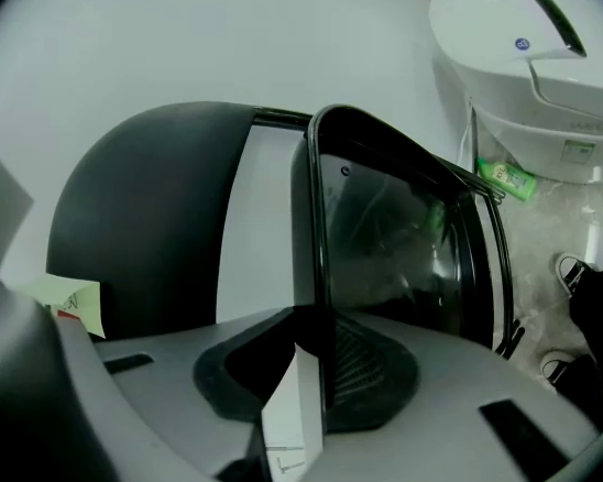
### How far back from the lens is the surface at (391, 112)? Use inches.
9.3 in

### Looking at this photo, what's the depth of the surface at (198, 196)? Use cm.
12.4 cm

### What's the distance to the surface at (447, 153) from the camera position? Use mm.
325 mm

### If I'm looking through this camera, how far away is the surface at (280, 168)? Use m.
0.196 m

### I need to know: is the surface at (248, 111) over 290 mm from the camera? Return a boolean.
false

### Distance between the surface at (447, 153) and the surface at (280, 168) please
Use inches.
18.2 in

